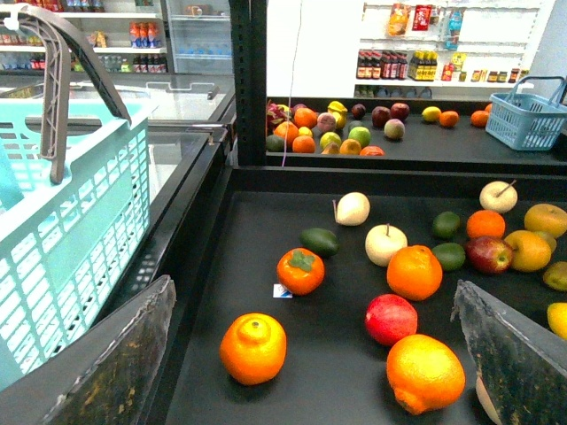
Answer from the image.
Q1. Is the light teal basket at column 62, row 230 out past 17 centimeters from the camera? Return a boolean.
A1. true

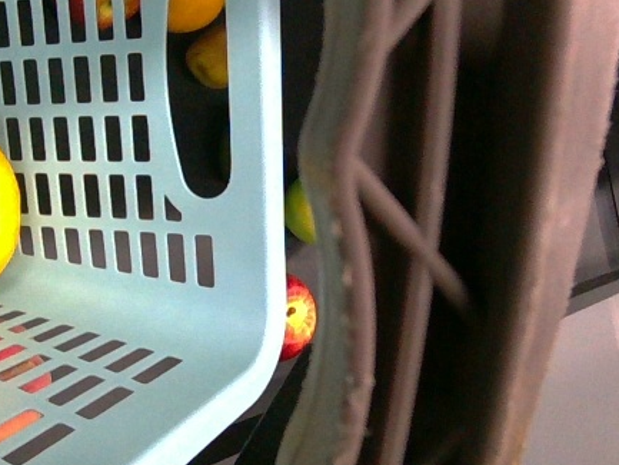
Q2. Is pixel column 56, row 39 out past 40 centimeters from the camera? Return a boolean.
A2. false

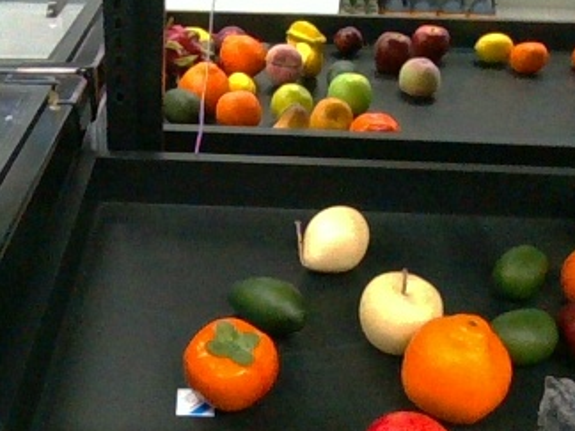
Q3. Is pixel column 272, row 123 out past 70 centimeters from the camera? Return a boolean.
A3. true

